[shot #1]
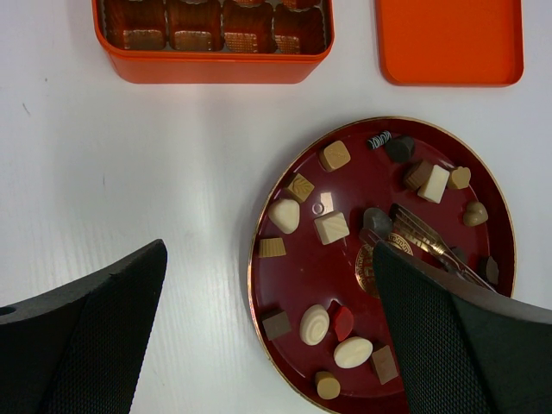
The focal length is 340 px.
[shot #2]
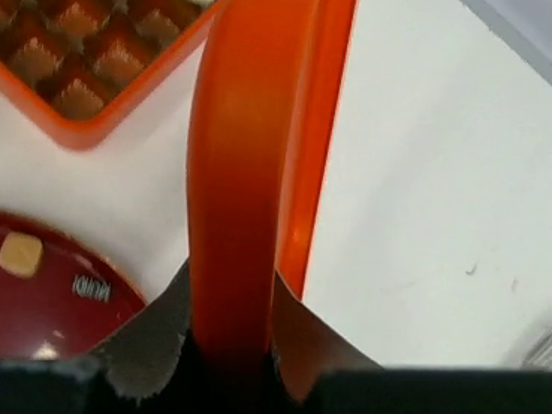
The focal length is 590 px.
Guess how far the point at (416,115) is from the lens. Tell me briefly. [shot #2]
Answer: Looks like 507 millimetres.
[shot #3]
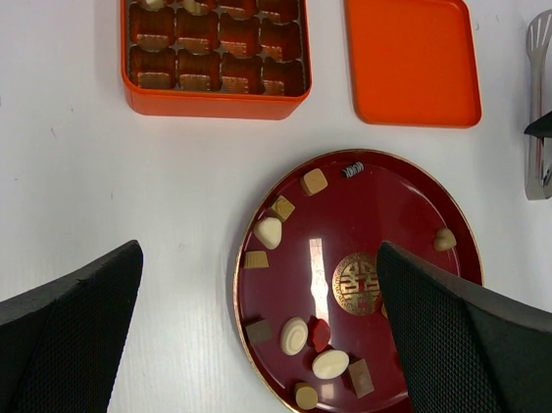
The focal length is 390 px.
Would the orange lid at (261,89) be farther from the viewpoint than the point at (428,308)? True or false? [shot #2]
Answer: False.
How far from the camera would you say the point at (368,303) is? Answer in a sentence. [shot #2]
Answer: The point at (368,303) sits about 462 millimetres away.
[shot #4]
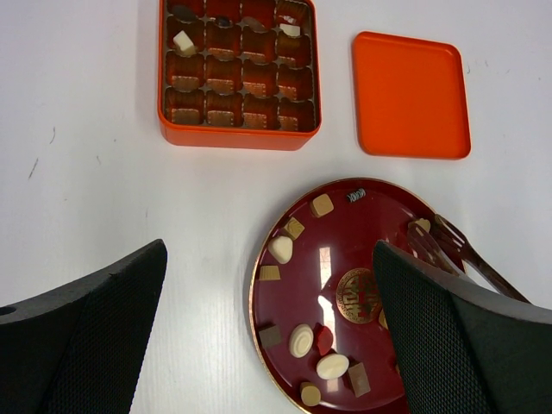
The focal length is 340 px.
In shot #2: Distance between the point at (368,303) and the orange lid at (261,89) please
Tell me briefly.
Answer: Estimated: 410 millimetres.
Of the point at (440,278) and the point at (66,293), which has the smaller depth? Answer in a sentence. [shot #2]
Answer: The point at (66,293) is the nearer one.
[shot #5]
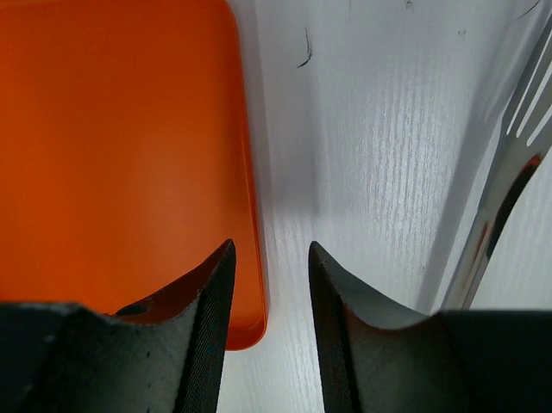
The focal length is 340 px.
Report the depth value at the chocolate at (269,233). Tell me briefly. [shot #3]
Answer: Close to 398 millimetres.
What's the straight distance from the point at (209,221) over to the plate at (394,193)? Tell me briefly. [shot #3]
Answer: Roughly 224 millimetres in a straight line.
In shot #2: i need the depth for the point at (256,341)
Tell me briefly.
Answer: Estimated at 85 millimetres.
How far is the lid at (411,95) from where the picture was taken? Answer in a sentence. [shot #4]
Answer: I'd estimate 504 millimetres.
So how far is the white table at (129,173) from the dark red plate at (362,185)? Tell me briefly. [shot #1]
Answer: About 222 millimetres apart.
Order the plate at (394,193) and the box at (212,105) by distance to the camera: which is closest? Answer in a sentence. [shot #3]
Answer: I'd say the box.
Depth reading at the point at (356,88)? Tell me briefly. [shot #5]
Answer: Close to 142 millimetres.
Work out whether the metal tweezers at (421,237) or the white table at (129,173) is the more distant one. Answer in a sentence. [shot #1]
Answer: That's the metal tweezers.
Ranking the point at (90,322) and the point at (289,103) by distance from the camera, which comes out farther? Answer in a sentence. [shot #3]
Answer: It's the point at (289,103).
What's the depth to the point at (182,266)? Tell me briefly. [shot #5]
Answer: Roughly 187 millimetres from the viewpoint.
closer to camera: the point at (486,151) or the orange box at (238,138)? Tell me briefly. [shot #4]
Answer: Looks like the orange box at (238,138).
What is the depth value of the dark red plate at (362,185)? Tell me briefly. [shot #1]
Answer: Roughly 346 millimetres.
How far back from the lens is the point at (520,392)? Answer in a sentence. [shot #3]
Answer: The depth is 69 millimetres.
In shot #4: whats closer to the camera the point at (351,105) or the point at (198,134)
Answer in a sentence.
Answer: The point at (198,134) is in front.
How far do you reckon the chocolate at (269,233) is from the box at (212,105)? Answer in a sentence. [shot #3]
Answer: My estimate is 141 millimetres.
